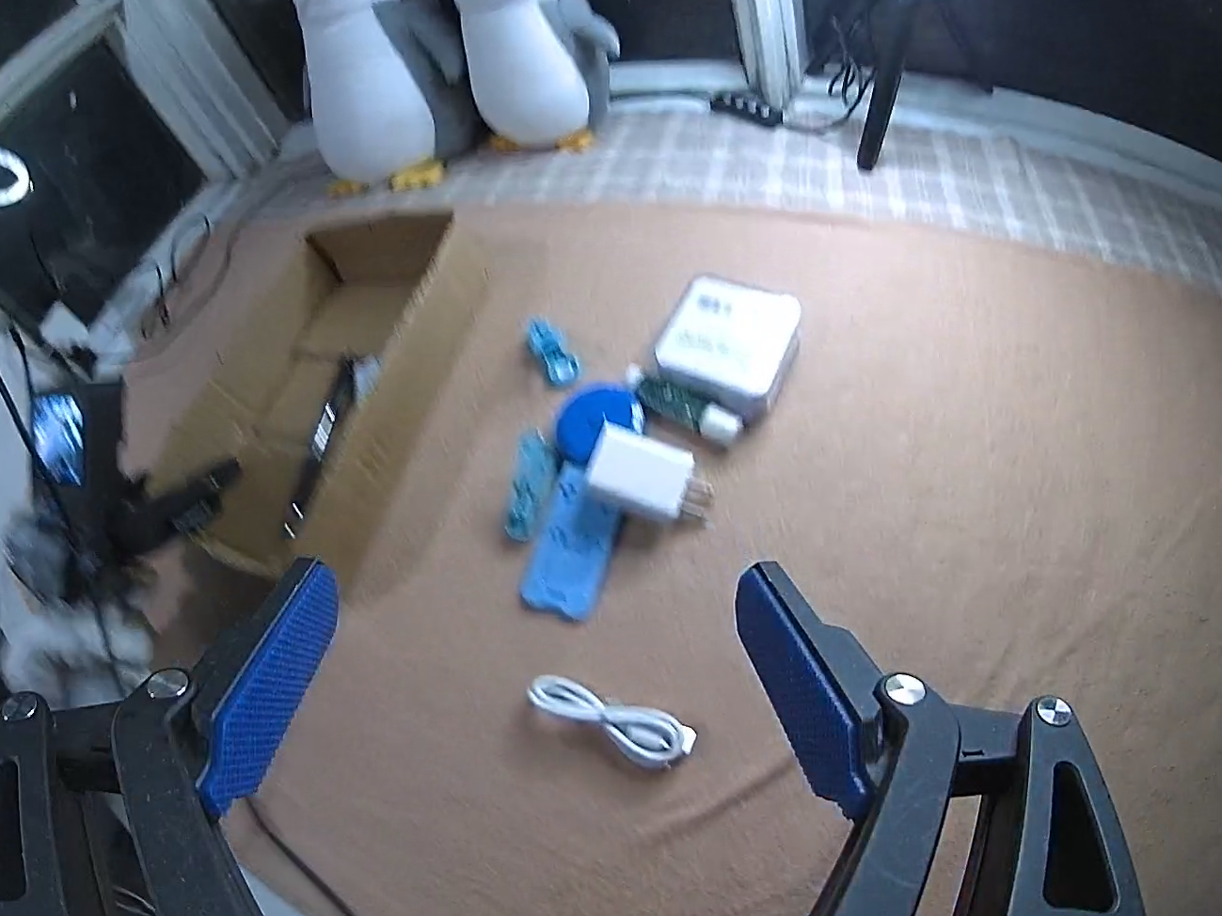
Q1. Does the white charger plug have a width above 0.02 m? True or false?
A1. True.

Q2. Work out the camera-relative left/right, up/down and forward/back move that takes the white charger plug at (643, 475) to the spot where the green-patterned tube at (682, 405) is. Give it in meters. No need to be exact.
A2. 0.03 right, 0.03 up, 0.03 forward

